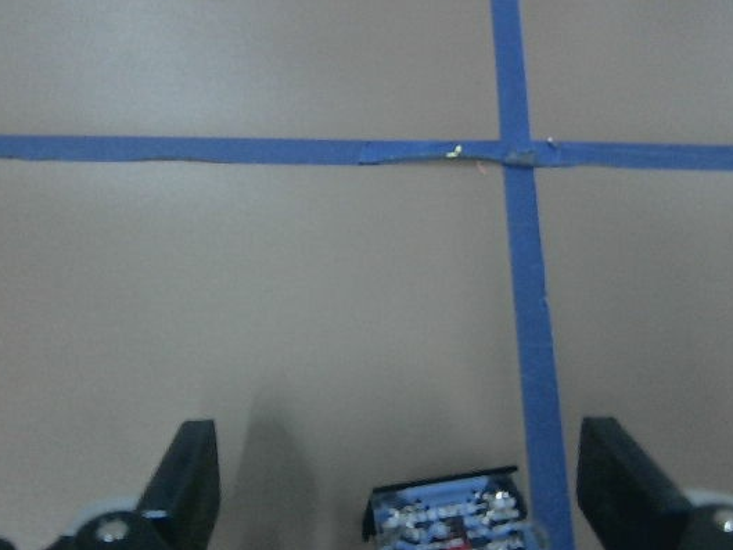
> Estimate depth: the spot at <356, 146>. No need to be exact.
around 8 inches
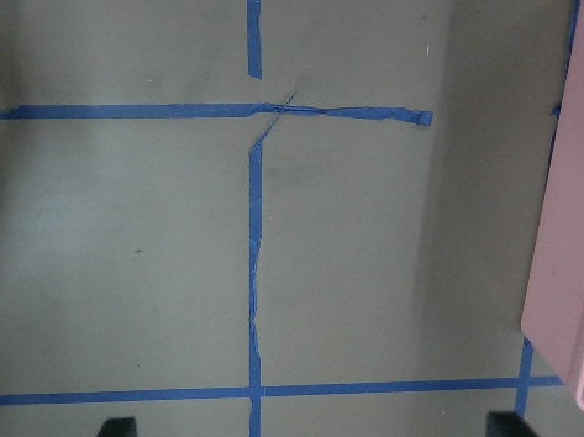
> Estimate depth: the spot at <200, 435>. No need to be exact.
around 19 inches
